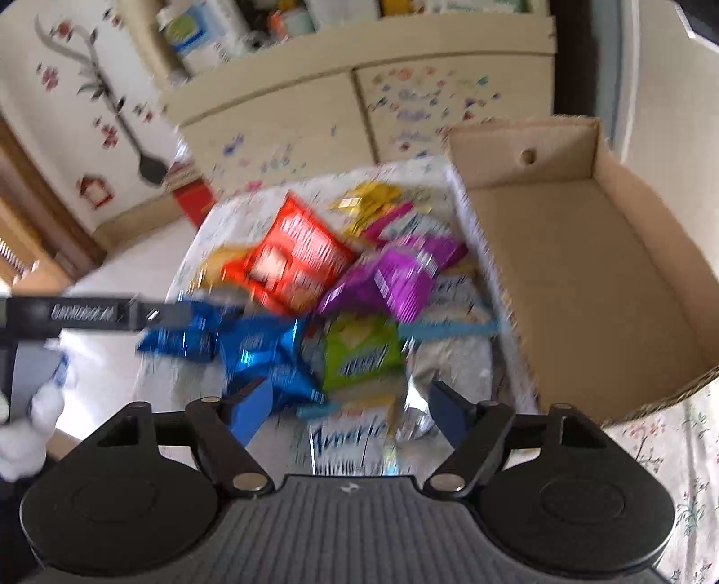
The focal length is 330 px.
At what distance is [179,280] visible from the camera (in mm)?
392

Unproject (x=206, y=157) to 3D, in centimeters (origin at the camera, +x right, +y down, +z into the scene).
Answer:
(-21.2, -22.1, 42.9)

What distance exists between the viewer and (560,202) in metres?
0.286

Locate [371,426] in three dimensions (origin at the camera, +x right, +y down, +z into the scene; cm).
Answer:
(1.5, 8.4, 22.2)

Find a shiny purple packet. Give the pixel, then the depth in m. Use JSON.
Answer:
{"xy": [395, 279], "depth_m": 0.218}

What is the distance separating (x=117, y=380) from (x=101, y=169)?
0.774 metres

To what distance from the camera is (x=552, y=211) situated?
0.931 feet

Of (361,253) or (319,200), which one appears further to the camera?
(319,200)

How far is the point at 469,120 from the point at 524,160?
124 mm

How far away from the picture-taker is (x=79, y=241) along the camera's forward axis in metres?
1.033

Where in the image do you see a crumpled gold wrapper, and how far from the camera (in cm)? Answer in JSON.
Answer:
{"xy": [368, 200], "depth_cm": 34.7}

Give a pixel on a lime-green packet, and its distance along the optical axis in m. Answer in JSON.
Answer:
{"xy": [359, 355], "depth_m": 0.243}

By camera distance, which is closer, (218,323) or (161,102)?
(218,323)

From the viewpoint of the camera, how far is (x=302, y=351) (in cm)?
27.4

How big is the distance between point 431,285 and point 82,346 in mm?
1311

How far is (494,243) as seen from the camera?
0.922 ft

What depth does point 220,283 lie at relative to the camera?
31.6cm

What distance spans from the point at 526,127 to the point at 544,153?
38 mm

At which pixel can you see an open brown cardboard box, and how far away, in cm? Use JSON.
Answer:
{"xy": [584, 279], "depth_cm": 23.2}

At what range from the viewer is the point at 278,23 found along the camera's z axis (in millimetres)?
294

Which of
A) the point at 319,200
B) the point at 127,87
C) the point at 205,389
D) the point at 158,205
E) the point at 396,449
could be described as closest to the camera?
the point at 396,449
